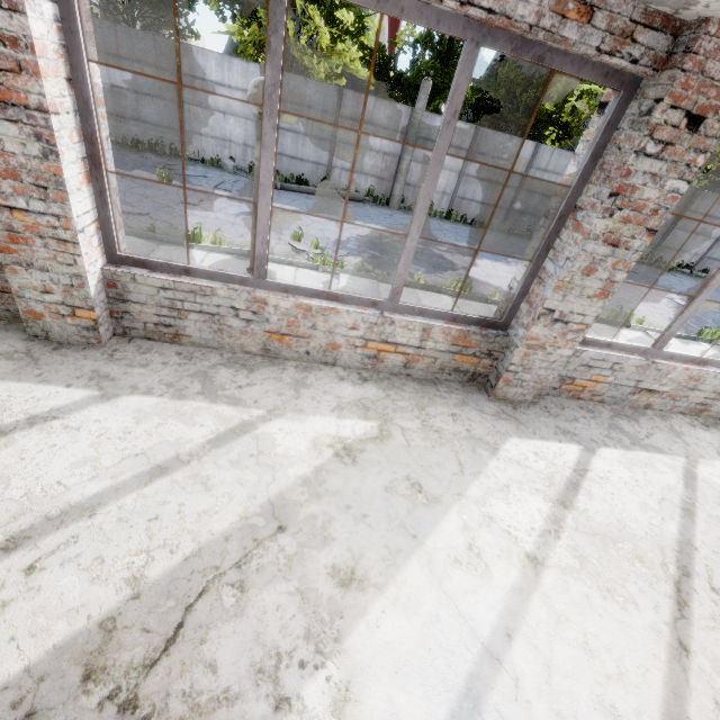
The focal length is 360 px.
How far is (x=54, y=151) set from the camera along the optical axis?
239cm

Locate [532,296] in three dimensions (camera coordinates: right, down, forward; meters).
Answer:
(1.69, -0.62, 3.52)

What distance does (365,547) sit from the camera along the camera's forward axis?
2.37 meters

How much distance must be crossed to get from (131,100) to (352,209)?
31.4 feet

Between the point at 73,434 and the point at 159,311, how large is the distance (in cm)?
128

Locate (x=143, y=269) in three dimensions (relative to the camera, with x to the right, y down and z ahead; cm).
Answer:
(-193, -81, 321)

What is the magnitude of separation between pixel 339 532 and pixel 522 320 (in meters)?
2.66

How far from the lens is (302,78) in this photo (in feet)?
45.7

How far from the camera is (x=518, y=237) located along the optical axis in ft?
55.8

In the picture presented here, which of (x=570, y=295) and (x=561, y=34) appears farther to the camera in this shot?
(x=570, y=295)

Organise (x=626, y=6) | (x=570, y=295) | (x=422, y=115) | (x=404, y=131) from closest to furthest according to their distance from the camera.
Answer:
(x=626, y=6), (x=570, y=295), (x=422, y=115), (x=404, y=131)

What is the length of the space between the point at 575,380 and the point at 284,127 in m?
15.5

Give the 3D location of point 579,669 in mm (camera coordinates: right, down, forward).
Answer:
(1271, 1791, 2080)

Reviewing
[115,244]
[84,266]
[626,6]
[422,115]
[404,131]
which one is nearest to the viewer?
[626,6]

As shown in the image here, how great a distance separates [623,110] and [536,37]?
938 mm

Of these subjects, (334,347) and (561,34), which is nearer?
(561,34)

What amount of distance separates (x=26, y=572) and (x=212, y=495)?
94 cm

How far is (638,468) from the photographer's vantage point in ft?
11.9

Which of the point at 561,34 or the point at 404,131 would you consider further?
the point at 404,131

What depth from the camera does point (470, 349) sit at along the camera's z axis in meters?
3.84

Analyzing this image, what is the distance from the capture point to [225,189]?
490 inches

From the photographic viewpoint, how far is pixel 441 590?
2.26m

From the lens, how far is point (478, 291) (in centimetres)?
1007
